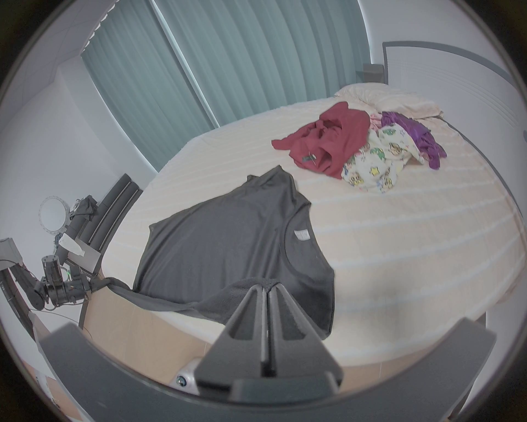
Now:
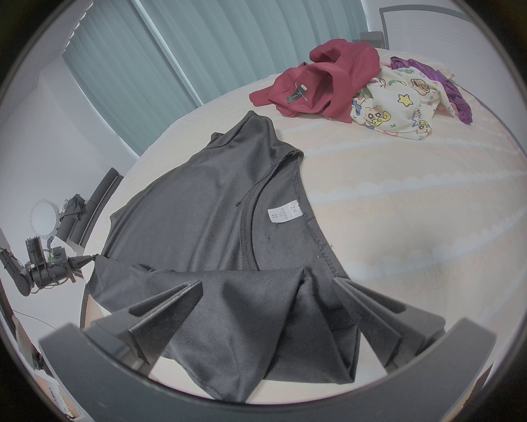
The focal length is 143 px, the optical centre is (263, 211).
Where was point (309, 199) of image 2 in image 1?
[313, 229]
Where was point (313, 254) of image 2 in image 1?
[314, 255]
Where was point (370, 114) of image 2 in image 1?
[352, 177]
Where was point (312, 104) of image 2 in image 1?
[318, 166]
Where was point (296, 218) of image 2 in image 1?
[307, 239]
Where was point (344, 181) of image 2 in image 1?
[331, 221]
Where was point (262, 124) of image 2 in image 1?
[287, 178]
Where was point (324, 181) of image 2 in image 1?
[321, 220]
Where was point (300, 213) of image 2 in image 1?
[309, 237]
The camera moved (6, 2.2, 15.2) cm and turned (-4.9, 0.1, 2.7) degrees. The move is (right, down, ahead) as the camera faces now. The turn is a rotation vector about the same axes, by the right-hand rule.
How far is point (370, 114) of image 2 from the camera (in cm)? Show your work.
Same point in image 1: (352, 177)
Lens distortion: too large to triangulate
Depth by eye ≈ 15.4 cm
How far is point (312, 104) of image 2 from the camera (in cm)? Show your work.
Same point in image 1: (318, 166)
Lens distortion: too large to triangulate
Depth by eye ≈ 20.0 cm
